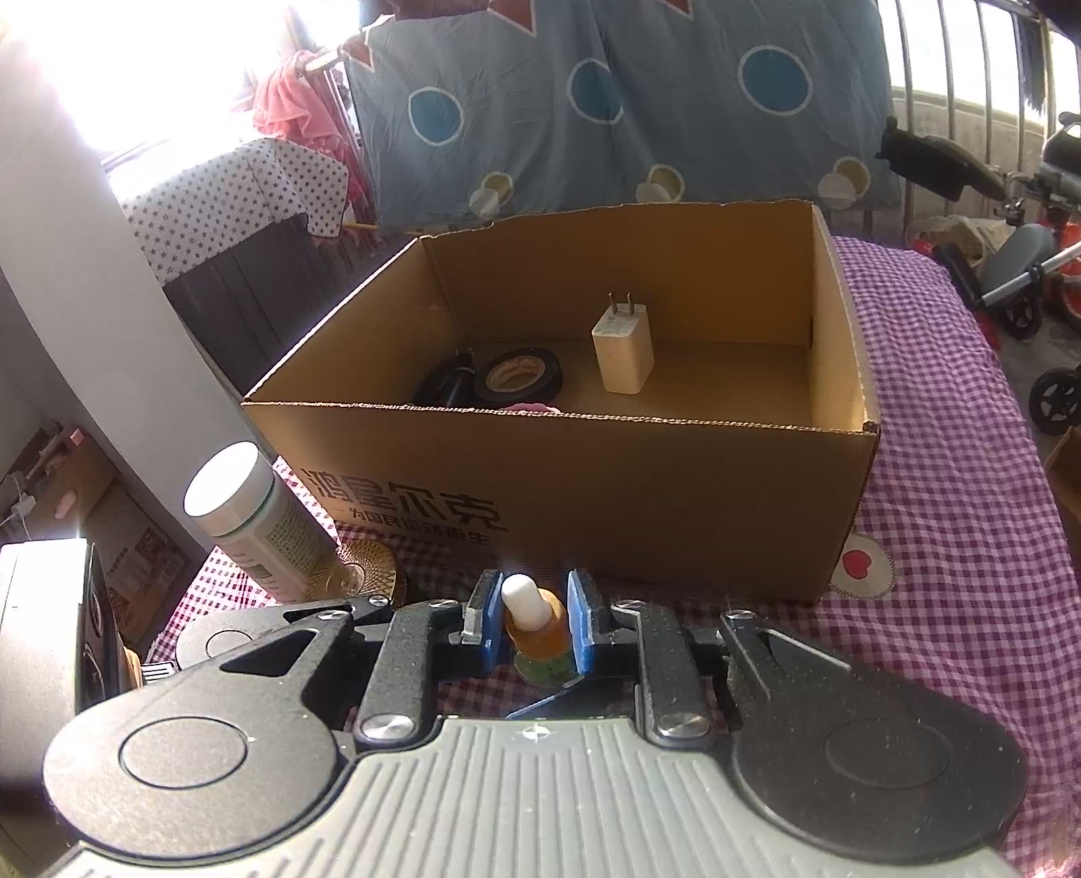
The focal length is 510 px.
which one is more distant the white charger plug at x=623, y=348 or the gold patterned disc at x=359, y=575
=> white charger plug
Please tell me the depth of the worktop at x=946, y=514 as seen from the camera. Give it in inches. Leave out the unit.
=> 7.6
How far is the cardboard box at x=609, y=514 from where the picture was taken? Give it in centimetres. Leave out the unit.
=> 19.2
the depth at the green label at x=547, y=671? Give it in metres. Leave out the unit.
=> 0.122
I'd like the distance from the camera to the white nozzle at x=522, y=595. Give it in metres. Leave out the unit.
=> 0.119
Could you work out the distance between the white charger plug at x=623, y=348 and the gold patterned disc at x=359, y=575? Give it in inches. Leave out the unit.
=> 7.7
